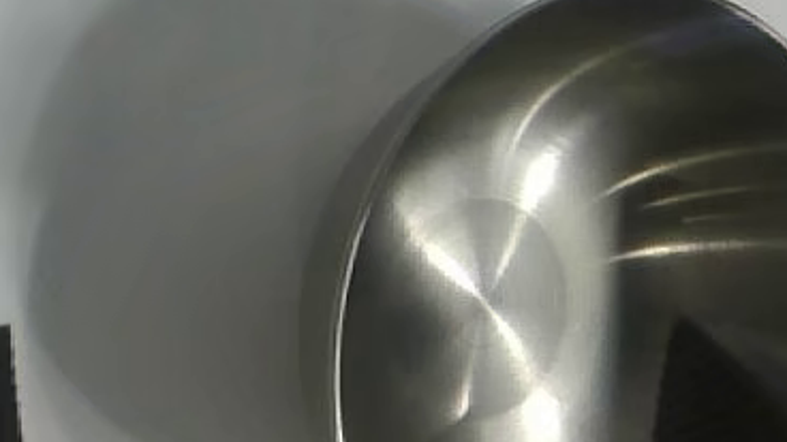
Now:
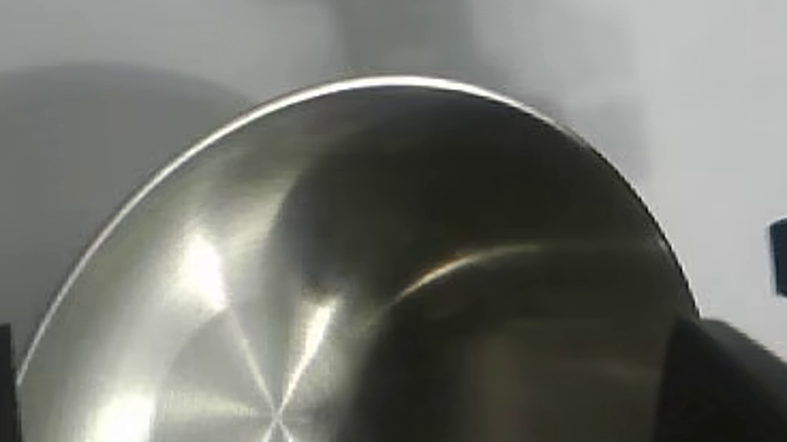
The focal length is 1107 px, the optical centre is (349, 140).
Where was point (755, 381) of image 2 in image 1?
on the gripper
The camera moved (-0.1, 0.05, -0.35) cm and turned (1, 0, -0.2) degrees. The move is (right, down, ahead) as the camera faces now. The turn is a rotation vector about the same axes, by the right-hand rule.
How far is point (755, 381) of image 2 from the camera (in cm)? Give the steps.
Match in image 1: it moves with the camera, so can't triangulate
Depth by eye ≈ 10.3 cm
